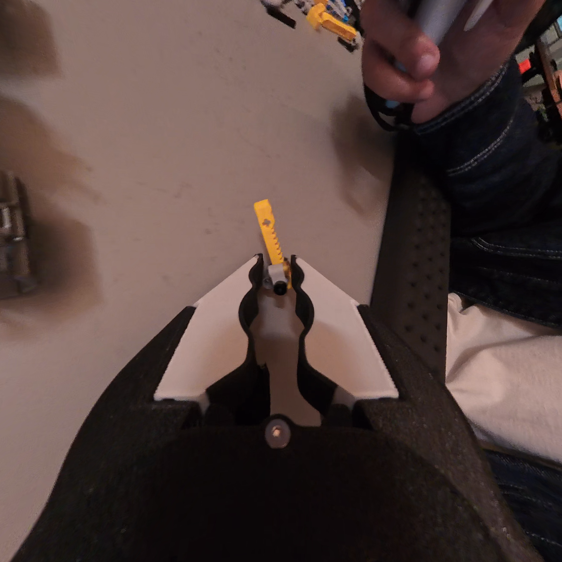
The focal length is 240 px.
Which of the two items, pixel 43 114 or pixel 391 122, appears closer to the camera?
pixel 43 114

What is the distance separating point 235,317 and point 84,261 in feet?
0.269

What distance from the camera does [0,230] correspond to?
0.237 feet

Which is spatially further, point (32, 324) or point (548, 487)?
point (548, 487)

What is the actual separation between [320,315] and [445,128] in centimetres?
25.7

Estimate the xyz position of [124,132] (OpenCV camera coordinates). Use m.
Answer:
(-0.087, -0.083, 0.131)

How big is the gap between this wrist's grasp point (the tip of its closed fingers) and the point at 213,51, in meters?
0.166

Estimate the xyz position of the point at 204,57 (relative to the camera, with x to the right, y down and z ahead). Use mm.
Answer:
(-55, -161, 170)

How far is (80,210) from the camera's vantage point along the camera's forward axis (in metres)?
0.114

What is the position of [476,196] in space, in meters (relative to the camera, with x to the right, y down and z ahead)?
(0.228, -0.099, 0.274)

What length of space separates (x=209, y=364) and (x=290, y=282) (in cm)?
7.7

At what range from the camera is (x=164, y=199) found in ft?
0.445

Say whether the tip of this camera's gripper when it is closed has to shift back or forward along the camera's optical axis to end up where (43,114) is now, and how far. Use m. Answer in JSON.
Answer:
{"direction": "back", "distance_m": 0.039}

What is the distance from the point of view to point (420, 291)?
0.725 feet

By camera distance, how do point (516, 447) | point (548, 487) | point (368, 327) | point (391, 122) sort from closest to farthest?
point (368, 327) → point (548, 487) → point (516, 447) → point (391, 122)

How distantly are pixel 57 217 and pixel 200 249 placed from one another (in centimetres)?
6.5

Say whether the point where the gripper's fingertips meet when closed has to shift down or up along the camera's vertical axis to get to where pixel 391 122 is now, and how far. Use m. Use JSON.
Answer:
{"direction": "up", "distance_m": 0.164}

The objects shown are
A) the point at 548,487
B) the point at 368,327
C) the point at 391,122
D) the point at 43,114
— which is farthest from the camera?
the point at 391,122

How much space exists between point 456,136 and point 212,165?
241 millimetres

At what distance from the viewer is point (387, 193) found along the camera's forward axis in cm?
26.3

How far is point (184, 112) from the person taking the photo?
0.502 feet

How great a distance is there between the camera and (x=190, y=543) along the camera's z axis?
0.038 meters

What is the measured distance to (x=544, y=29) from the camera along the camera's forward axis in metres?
2.157

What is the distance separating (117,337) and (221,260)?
0.217ft

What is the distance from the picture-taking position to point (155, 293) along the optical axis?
0.124 m

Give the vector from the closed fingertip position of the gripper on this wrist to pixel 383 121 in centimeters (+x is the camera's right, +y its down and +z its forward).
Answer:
(9.6, -13.4, 6.8)

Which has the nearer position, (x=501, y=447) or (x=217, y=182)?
(x=217, y=182)
